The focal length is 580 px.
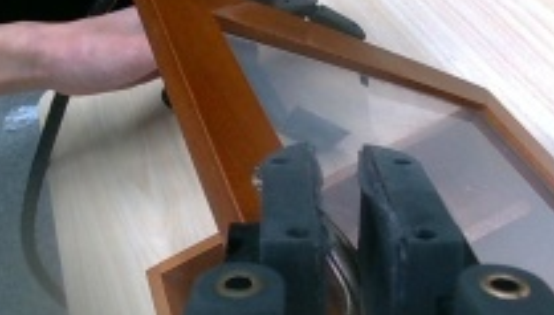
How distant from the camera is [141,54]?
1.139ft

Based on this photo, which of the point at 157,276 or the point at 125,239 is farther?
the point at 125,239

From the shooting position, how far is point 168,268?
0.291 metres

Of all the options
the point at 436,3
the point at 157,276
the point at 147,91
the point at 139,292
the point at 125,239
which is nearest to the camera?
the point at 157,276

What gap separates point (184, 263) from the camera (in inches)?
11.36

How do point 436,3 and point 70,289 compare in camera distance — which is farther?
point 436,3

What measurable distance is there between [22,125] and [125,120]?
4.240 feet

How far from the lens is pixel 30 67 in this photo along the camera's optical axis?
0.365m

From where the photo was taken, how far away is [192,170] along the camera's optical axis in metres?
0.406

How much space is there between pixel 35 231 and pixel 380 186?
0.448 m

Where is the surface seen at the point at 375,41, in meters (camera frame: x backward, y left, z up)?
(-0.433, -0.074, 0.088)

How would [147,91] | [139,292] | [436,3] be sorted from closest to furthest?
[139,292] → [436,3] → [147,91]

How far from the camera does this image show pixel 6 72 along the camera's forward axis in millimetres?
368

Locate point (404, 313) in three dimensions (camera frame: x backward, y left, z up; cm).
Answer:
(-7.9, -1.8, -2.2)

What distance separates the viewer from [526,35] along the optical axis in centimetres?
39.2

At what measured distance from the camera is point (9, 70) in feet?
1.204

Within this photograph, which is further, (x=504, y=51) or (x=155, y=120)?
(x=155, y=120)

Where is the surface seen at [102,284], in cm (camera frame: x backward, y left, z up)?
(-37.1, 11.2, -8.2)

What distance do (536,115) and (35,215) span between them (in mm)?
384

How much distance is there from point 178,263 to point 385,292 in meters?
0.218

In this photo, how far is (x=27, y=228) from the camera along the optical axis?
47.7cm

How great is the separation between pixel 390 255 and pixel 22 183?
153.6 cm

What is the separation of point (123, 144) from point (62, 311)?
87.9cm
